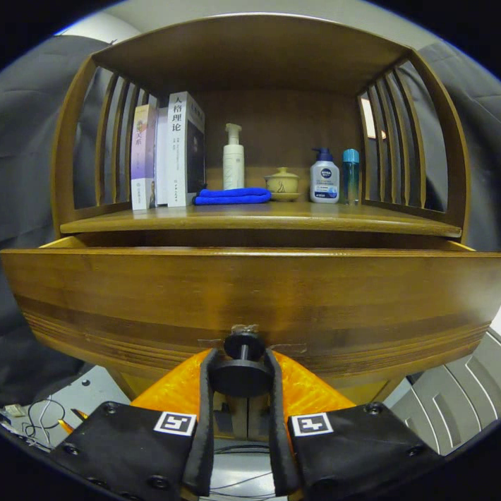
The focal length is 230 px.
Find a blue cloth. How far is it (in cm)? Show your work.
Location: (252, 195)
Edges: (196, 197), (270, 195)
Apparent span = √((270 − 196)² + (197 − 195)²) = 74 px
True span ≈ 13.3 cm
Depth = focal length × true span ÷ apparent span = 230 × 13.3 ÷ 74 = 41.3 cm
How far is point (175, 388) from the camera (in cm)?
9.2
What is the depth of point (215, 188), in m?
0.54
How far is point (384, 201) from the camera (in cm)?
42.3
